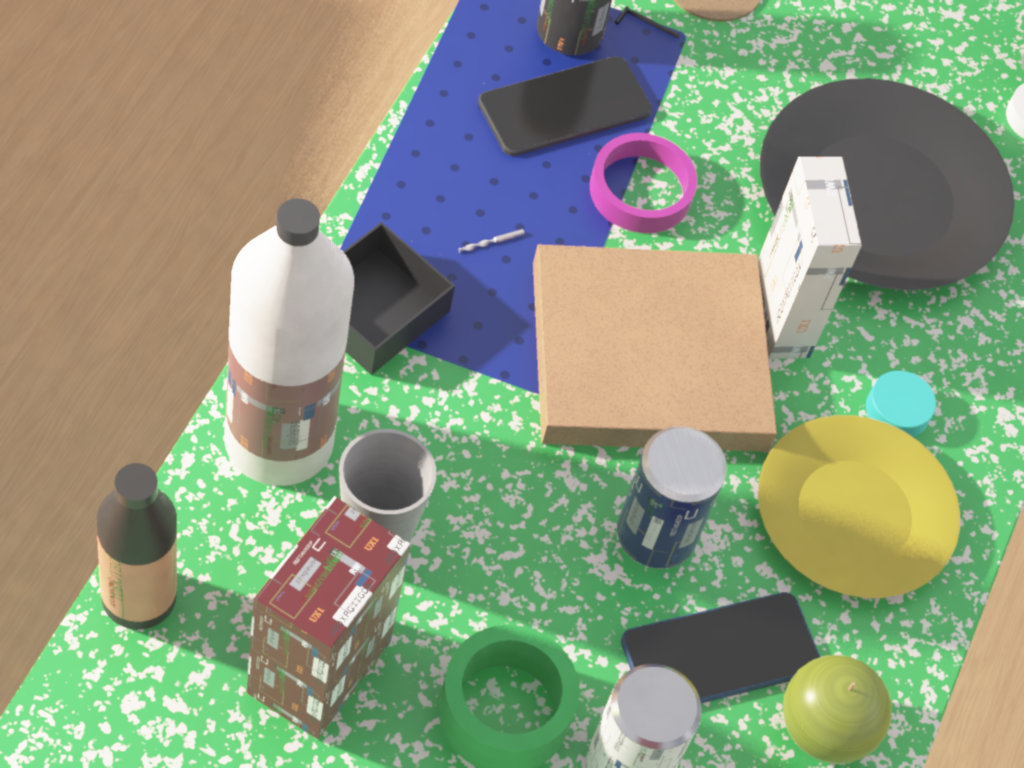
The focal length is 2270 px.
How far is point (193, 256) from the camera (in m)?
2.858
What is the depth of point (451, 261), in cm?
194.4
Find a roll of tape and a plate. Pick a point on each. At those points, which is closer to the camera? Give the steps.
Roll of tape: at (524, 657), depth ~ 173.6 cm
Plate: at (900, 178), depth ~ 205.1 cm
Comparison: 173.6 < 205.1
Closer: roll of tape
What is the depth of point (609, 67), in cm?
206.7
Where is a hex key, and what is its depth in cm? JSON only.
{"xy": [646, 20], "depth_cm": 210.9}
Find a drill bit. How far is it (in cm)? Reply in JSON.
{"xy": [494, 239], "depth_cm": 195.7}
